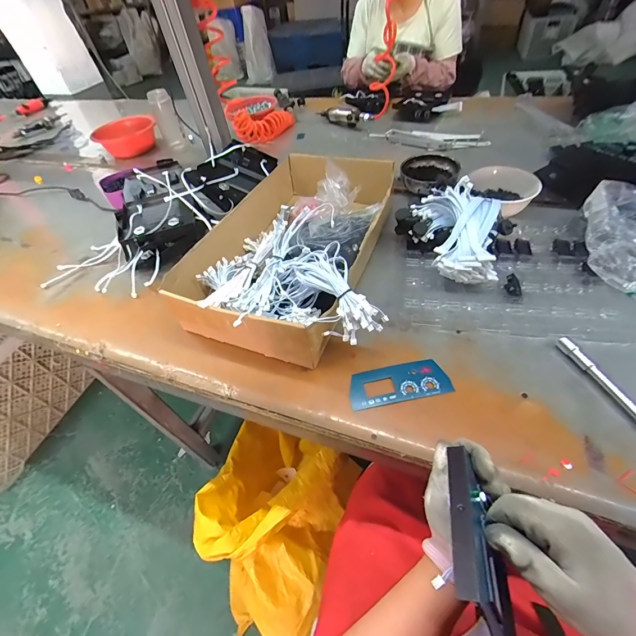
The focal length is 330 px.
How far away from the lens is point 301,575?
2.251 ft

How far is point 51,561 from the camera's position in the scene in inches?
42.34

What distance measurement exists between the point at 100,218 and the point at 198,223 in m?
0.41

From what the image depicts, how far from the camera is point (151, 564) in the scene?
40.69 inches

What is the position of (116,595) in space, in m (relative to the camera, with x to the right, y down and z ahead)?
(-0.610, 0.840, 1.001)

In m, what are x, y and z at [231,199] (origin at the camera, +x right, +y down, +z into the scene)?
(-0.204, -0.279, 0.774)

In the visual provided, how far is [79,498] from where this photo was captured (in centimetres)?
118.7

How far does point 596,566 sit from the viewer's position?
8.91 inches

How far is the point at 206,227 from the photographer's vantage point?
705 millimetres

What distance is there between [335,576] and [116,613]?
0.91 m

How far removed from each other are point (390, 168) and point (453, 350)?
43.9 cm

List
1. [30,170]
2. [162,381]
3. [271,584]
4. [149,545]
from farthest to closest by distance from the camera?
[30,170] > [149,545] > [271,584] > [162,381]

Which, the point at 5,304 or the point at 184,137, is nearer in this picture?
the point at 5,304

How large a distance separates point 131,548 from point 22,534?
0.43m

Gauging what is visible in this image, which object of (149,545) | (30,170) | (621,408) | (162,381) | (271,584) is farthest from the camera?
(30,170)

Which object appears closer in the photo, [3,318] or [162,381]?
[162,381]

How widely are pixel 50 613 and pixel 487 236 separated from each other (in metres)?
1.57

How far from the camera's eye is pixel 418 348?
0.53 m

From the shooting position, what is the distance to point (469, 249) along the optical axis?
1.803ft

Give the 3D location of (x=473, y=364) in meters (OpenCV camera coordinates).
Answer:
(0.232, 0.070, 0.492)

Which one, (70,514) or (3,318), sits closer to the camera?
(3,318)

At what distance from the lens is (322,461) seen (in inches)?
27.81

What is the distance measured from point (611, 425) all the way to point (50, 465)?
1696 millimetres
